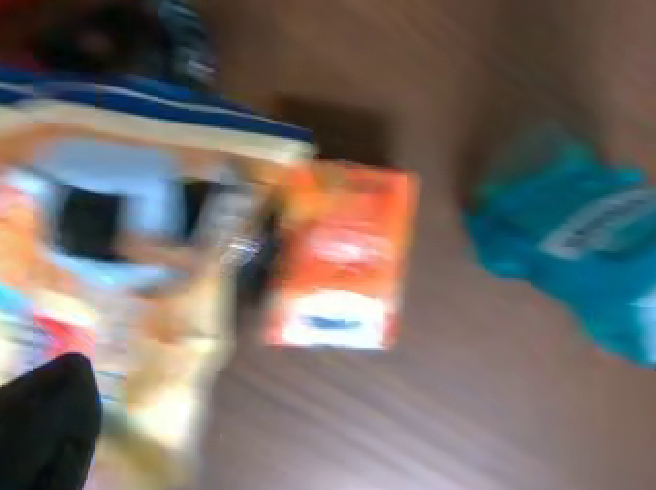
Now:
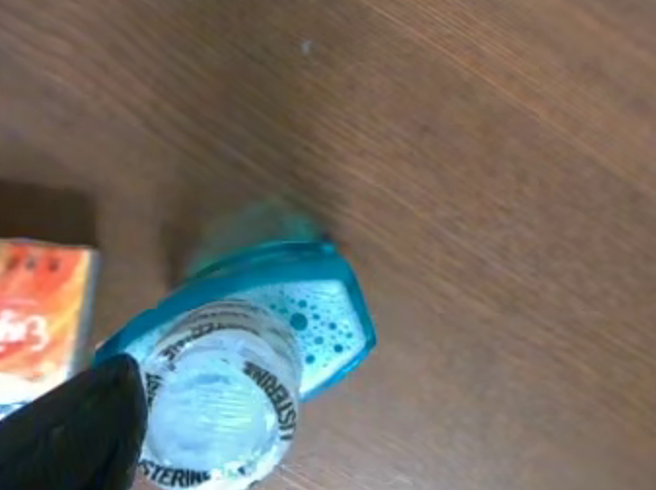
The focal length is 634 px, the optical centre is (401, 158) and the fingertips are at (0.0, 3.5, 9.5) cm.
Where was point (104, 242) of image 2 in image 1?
[399, 162]
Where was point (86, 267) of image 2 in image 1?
[408, 190]
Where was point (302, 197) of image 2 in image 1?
[575, 122]
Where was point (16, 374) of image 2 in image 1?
[359, 291]
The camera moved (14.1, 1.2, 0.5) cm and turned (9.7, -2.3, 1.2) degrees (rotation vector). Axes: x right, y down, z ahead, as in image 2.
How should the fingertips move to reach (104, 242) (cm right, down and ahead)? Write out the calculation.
Match in image 1: (399, 162)
Lens distortion: small
With the camera's turn undone = (399, 162) rotated by (-9.7, 2.3, -1.2) degrees = (426, 270)
Disparity in x = 426 − 104 = 322 px
Pixels from centre = 426 − 401 = 25 px
Depth = (focal length × move right − pixels from centre × move ahead) ÷ disparity = (634 × 14.1 − 25 × 0.5) ÷ 322 = (8939.4 − 12.5) ÷ 322 = 8926.9 ÷ 322 = 27.7 cm
Right of the camera = (x − centre x) × depth ÷ focal length = (104 − 401) × 27.7 ÷ 634 = -13.0 cm
Down from the camera = (y − centre y) × depth ÷ focal length = (242 − 158) × 27.7 ÷ 634 = 3.7 cm
From the fingertips = (right, down, depth) − fingertips = (-13.0, 3.7, 27.7) − (0.0, 3.5, 9.5) = (-13.0, 0.2, 18.2) cm
Would the fingertips close on that exact spot? no
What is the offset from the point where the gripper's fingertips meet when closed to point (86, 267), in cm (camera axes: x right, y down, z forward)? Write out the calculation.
Match in image 1: (408, 190)
Lens distortion: small
With the camera's turn undone = (408, 190) rotated by (-9.7, 2.3, -1.2) degrees = (436, 299)
Disparity in x = 436 − 86 = 350 px
Pixels from centre = 436 − 401 = 35 px
Depth = (focal length × move right − pixels from centre × move ahead) ÷ disparity = (634 × 14.1 − 35 × 0.5) ÷ 350 = (8939.4 − 17.5) ÷ 350 = 8921.9 ÷ 350 = 25.5 cm
Right of the camera = (x − centre x) × depth ÷ focal length = (86 − 401) × 25.5 ÷ 634 = -12.7 cm
Down from the camera = (y − centre y) × depth ÷ focal length = (267 − 158) × 25.5 ÷ 634 = 4.4 cm
From the fingertips = (right, down, depth) − fingertips = (-12.7, 4.4, 25.5) − (0.0, 3.5, 9.5) = (-12.7, 0.9, 16.0) cm
Would the fingertips close on that exact spot? no
